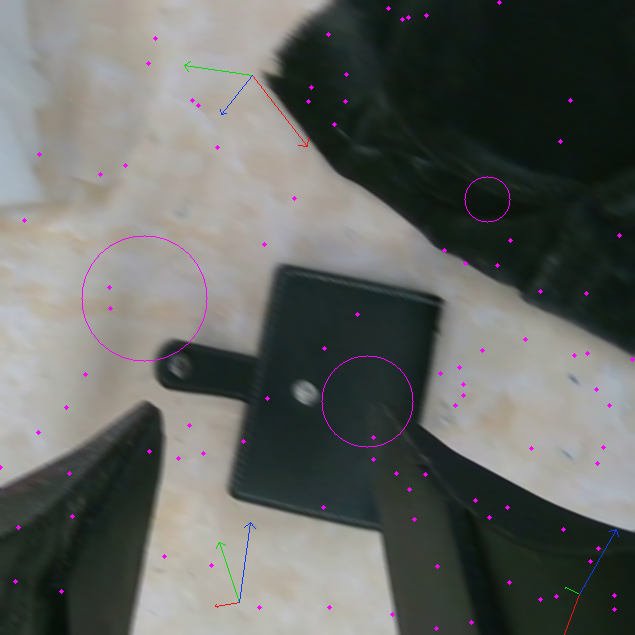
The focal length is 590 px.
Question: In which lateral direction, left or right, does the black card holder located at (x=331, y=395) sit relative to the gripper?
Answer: Right, no doubt.

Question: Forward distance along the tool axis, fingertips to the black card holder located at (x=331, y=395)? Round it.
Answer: Estimated 6 centimeters.

